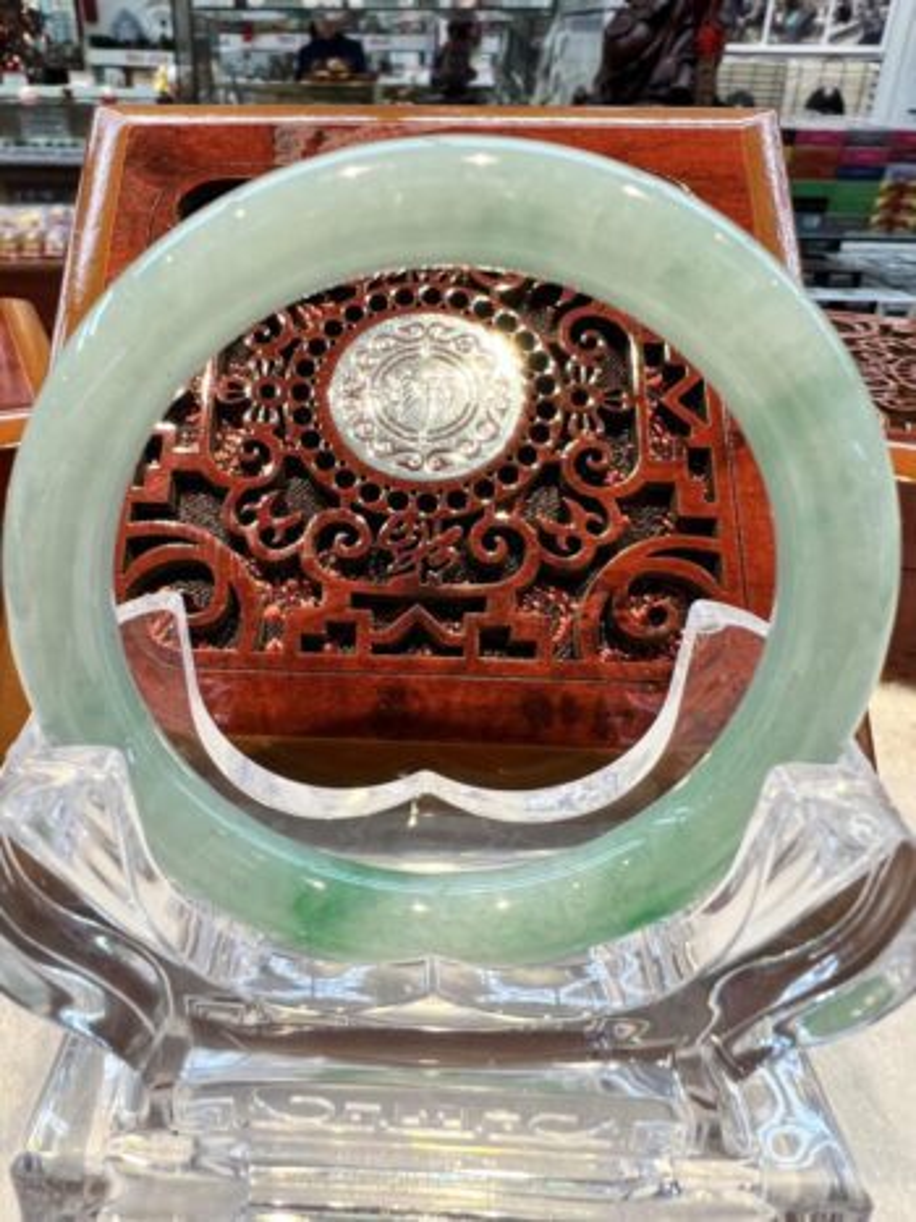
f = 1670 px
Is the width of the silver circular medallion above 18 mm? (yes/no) yes
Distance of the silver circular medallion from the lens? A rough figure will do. 244 mm
